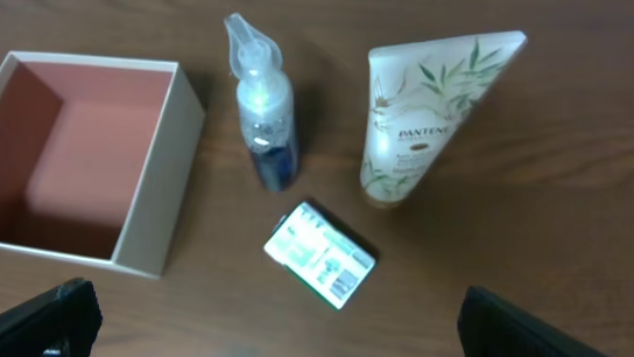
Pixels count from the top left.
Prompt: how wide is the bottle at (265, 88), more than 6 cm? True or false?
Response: false

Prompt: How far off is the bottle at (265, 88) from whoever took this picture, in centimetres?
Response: 27.6 cm.

